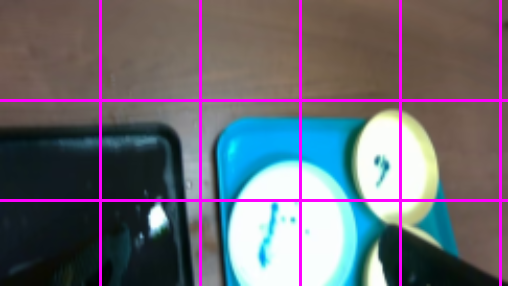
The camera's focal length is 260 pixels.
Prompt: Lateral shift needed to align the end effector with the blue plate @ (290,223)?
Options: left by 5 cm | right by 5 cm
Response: right by 5 cm

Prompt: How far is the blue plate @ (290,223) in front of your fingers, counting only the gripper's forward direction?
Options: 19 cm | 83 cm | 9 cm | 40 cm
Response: 19 cm

